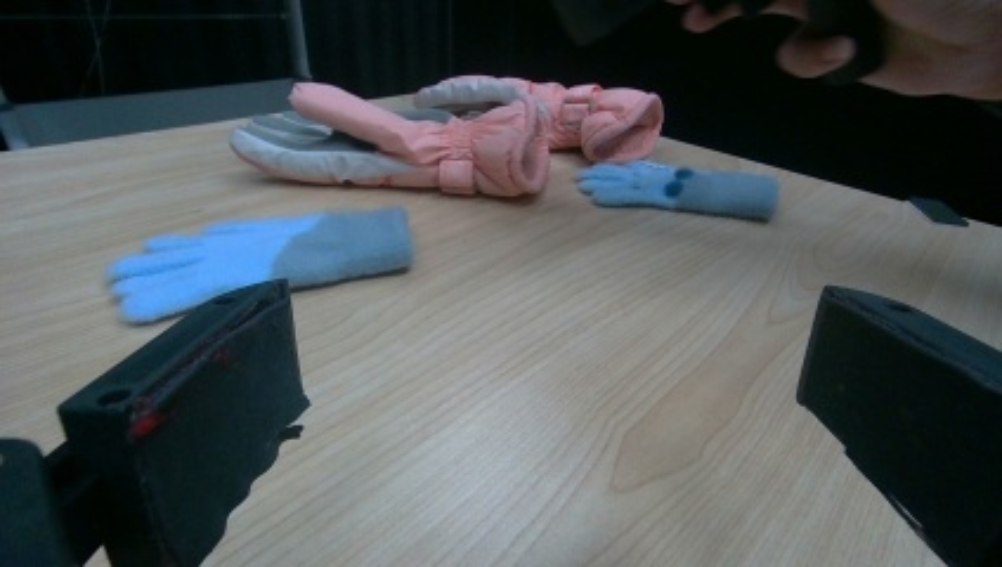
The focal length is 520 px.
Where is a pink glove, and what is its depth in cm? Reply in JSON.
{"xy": [480, 154], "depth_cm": 31.7}
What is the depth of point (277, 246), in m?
0.250
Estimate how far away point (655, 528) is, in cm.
14.4
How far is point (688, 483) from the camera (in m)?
0.158
